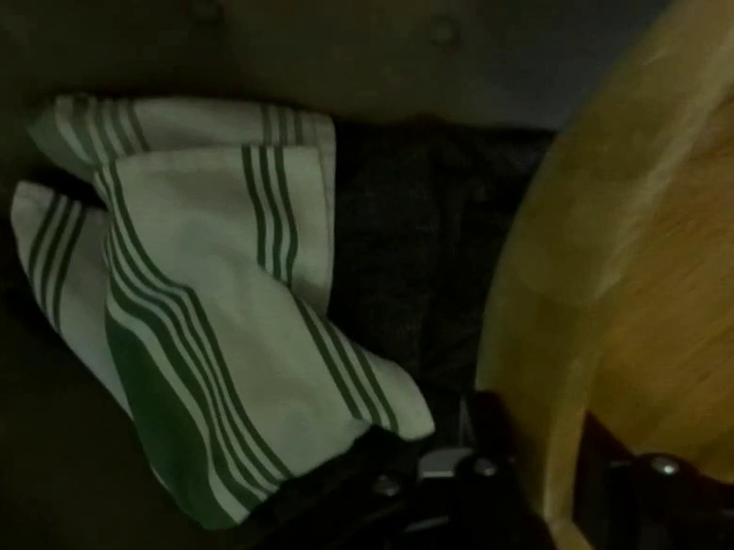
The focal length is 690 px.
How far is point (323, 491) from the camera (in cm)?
54.8
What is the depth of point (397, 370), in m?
0.517
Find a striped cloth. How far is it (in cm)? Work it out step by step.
Position in the image: (179, 272)
Endpoints: (145, 100), (276, 488)
Size in the image = sqrt((276 - 145)**2 + (488 - 100)**2) = 410 px
Physical size ~ 29.7 cm
Distance = focal length * physical size / size in the image = 690 * 29.7 / 410 = 50.0 cm
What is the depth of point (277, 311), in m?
0.511
